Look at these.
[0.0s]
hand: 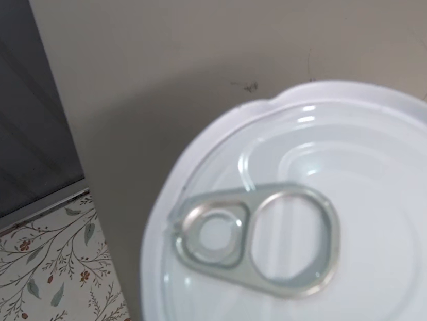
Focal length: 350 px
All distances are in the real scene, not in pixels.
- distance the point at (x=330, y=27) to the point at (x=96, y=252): 465 mm
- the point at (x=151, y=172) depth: 154 mm
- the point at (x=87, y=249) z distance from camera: 541 mm
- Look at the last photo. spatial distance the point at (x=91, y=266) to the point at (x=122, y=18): 403 mm
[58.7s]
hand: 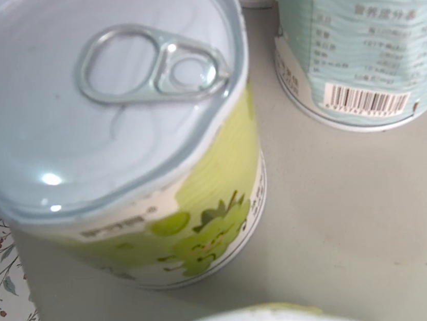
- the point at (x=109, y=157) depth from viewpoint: 77 mm
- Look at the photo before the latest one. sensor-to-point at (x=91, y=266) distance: 526 mm
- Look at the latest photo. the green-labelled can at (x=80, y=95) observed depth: 86 mm
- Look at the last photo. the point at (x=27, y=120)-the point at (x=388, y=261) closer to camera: the point at (x=27, y=120)
